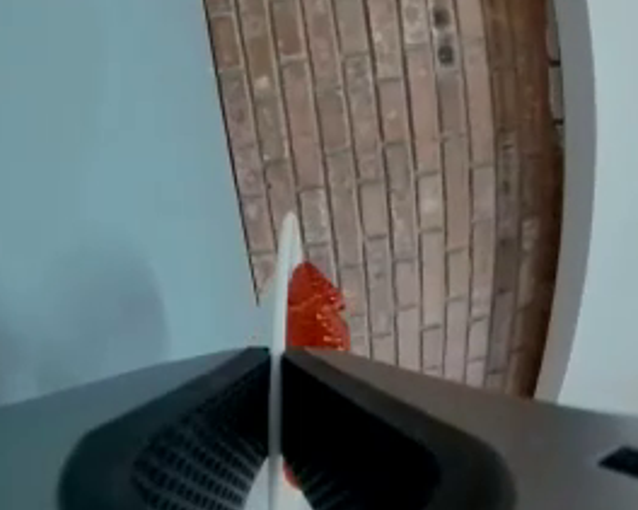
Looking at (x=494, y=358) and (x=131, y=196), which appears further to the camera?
(x=494, y=358)

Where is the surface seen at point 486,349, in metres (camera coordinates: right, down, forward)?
(0.407, 0.238, 0.880)

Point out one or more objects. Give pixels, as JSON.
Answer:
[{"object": "strawberry", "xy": [315, 310]}]

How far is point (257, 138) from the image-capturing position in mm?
644

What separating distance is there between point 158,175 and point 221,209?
22.9 cm

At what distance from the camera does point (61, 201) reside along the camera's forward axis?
187 millimetres

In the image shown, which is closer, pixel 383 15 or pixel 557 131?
pixel 383 15

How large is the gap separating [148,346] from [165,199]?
148mm

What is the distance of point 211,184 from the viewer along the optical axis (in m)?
0.52

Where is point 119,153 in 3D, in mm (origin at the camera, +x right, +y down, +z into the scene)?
(-161, -78, 259)

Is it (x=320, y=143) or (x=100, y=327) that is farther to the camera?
(x=320, y=143)

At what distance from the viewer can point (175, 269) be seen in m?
0.36

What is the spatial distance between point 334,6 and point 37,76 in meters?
0.56

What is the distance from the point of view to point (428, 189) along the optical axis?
70.5 centimetres

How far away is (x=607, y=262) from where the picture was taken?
65.5 centimetres

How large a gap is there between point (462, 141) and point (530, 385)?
702mm

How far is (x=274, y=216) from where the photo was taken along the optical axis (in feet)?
2.33

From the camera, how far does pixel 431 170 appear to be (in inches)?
27.16
